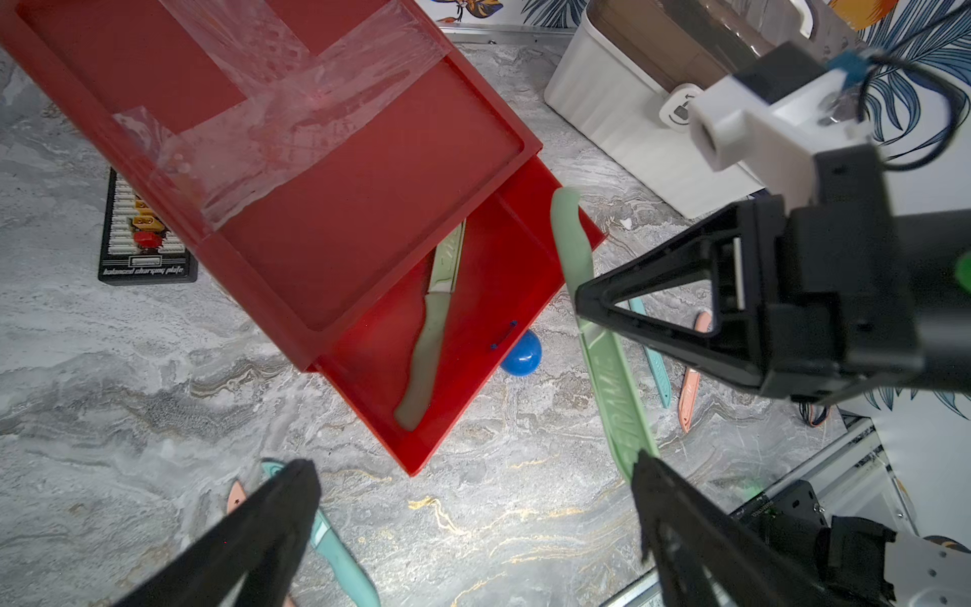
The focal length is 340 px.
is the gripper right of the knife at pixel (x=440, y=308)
Yes.
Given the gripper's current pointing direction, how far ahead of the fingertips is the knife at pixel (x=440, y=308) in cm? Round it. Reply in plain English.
The knife at pixel (x=440, y=308) is 14 cm ahead.
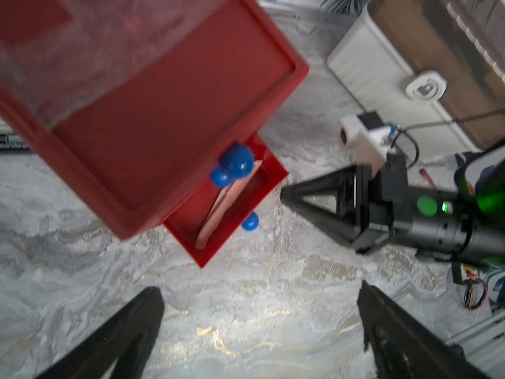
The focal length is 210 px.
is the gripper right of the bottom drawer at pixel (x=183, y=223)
Yes.
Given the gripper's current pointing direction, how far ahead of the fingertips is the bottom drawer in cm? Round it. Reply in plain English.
The bottom drawer is 20 cm ahead.
